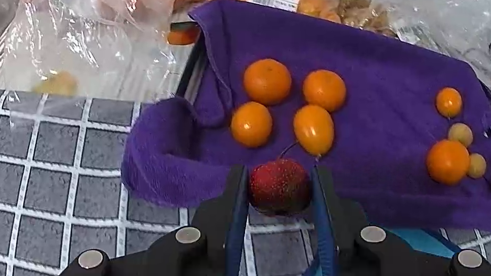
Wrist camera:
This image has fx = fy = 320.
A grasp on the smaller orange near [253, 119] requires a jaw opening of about 1.2 inches.
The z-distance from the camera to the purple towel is 8.0 inches.
